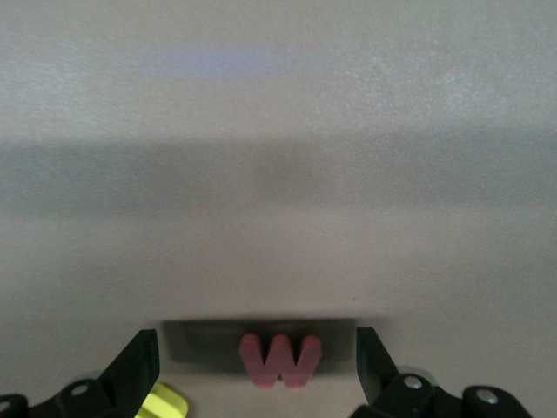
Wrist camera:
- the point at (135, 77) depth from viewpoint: 127 mm
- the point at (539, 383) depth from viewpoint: 158 mm
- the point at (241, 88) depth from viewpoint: 128 mm
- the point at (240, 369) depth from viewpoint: 157 mm
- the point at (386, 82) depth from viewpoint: 128 mm
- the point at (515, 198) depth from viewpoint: 138 mm
